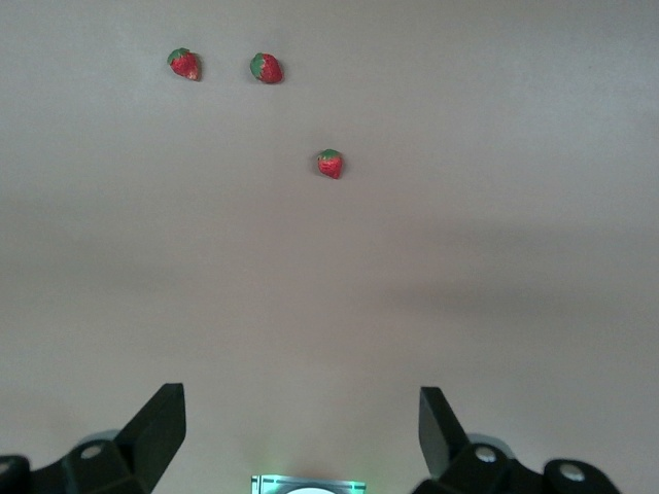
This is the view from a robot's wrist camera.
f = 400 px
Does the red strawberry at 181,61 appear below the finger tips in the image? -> No.
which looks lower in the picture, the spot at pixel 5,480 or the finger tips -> The spot at pixel 5,480.
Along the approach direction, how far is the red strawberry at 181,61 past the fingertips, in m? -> 0.335 m.
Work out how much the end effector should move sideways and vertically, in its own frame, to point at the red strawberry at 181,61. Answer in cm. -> Left: 16.4 cm, then up: 24.4 cm.
